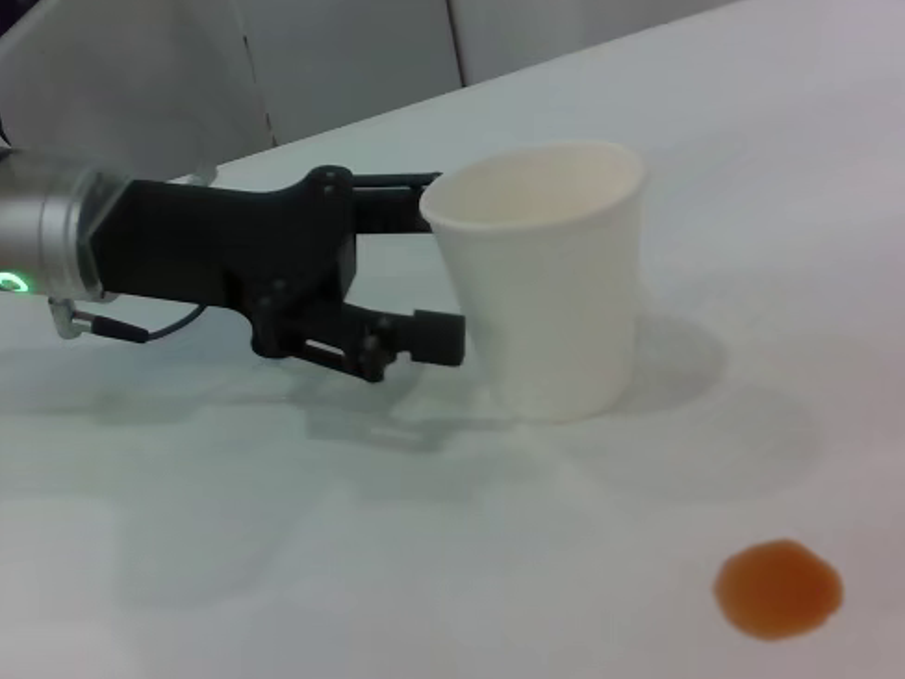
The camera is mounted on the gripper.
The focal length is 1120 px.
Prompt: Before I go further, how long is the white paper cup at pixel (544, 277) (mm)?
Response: approximately 98 mm

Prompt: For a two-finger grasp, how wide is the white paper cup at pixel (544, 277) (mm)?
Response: approximately 63 mm

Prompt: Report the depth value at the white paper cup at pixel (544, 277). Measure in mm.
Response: approximately 363 mm

